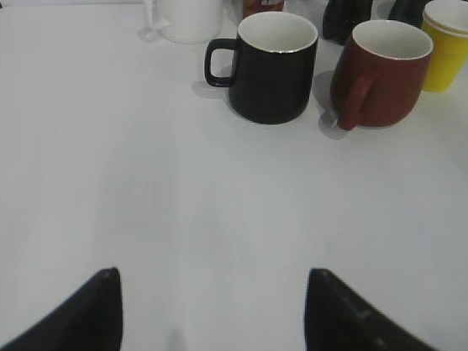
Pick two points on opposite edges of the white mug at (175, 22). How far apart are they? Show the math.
True size ≈ 10.1 cm
Opposite edges: (148, 22), (221, 22)
Size in the image = 221 - 148 = 73 px
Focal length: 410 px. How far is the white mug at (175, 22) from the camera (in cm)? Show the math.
Depth = focal length · true size / size in the image = 410 · 10.1 / 73 = 56.7 cm
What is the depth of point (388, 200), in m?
0.372
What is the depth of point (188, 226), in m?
0.351
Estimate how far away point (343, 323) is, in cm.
9.0
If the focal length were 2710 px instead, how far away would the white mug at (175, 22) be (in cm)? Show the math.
Depth = focal length · true size / size in the image = 2710 · 10.1 / 73 = 374.9 cm
